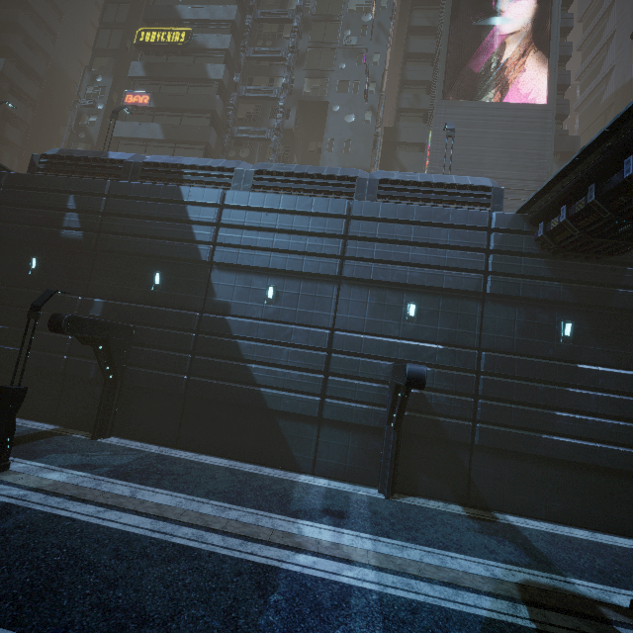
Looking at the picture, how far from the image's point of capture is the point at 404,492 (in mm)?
12547

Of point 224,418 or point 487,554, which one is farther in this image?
point 224,418

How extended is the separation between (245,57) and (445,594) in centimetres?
3807

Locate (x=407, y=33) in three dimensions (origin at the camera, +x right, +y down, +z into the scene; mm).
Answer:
(9214, -28538, 31875)

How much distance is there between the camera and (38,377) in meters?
14.8

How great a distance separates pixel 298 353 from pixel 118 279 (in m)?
9.47

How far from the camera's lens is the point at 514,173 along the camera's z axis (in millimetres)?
24844

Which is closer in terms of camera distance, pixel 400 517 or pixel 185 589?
pixel 185 589

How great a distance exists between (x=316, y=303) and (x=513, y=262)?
27.2 ft

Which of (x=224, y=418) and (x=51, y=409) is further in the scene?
(x=51, y=409)

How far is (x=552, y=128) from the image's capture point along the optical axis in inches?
982

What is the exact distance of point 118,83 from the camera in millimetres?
31203

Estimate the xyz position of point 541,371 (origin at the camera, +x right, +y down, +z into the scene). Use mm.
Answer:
(8737, 2131, 12289)

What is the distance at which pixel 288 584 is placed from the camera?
6574 millimetres

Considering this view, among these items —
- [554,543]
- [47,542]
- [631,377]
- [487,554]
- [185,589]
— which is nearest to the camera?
[185,589]

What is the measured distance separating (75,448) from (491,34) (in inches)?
2543

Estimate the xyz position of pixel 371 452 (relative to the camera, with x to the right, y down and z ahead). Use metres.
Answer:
(2.21, 5.47, 12.73)

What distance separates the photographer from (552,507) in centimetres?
1176

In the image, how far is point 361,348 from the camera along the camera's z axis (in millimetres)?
13180

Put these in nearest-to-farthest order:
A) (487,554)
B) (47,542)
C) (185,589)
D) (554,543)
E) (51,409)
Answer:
(185,589) < (47,542) < (487,554) < (554,543) < (51,409)

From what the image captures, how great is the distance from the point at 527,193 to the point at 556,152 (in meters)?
7.82

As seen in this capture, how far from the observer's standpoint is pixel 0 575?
5730mm

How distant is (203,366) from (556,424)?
1426cm
